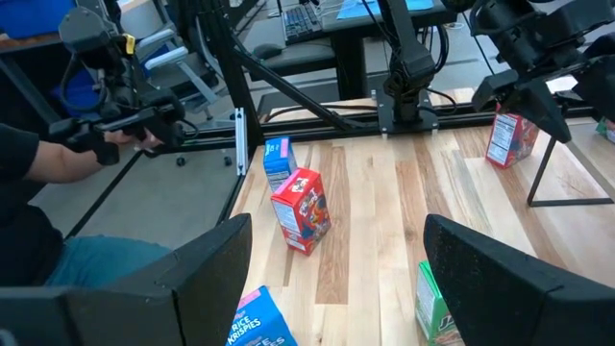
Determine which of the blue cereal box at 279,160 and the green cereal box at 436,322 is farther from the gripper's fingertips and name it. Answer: The blue cereal box
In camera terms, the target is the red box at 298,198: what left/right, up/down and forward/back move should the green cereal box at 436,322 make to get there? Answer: Left by 15.2 centimeters, up by 12.5 centimeters, forward by 10.6 centimeters
